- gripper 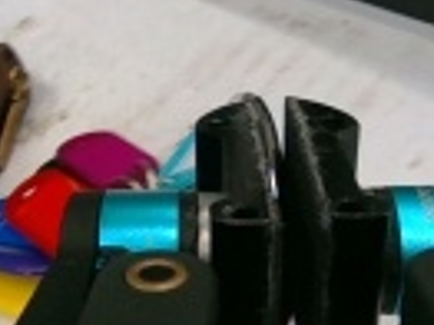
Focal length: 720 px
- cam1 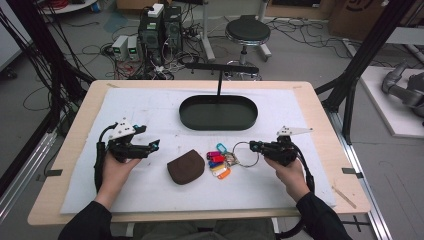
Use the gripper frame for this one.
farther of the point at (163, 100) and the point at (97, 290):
The point at (163, 100)
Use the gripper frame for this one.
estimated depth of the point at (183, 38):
269 mm
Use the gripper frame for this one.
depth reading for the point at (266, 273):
85 mm
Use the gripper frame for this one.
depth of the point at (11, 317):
200 mm
